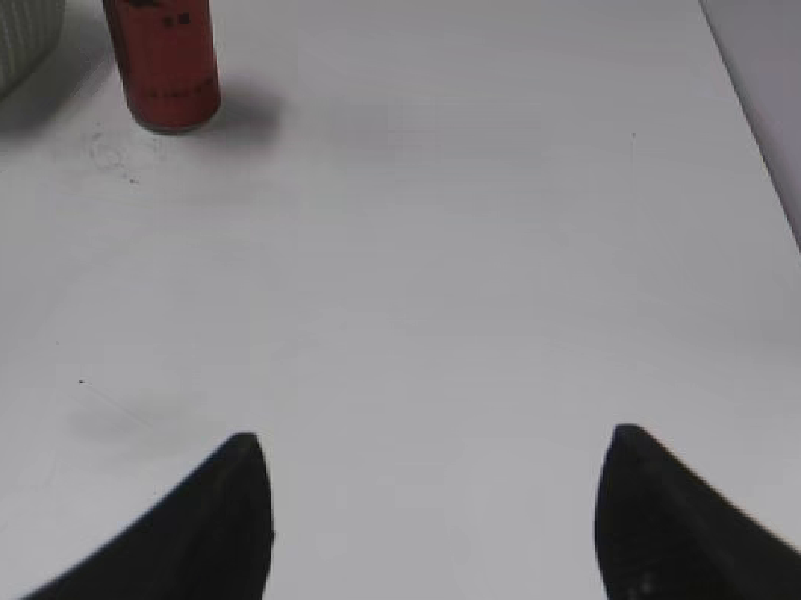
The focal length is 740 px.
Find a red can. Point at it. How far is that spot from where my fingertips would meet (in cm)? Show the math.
Where the fingertips would meet: at (439, 492), depth ≈ 12.1 cm
Red can: at (162, 38), depth ≈ 39.0 cm
Forward = object depth − fingertip depth = 39.0 − 12.1 = 26.9 cm
Right of the fingertips ≈ -14.7 cm
Down from the fingertips ≈ -18.0 cm
Straight-line distance = √(forward² + right² + down²) = √(26.9² + (-14.7)² + (-18.0)²) = 35.5 cm
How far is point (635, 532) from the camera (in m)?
0.104
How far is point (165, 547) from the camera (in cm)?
8.5
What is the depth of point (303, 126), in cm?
45.7
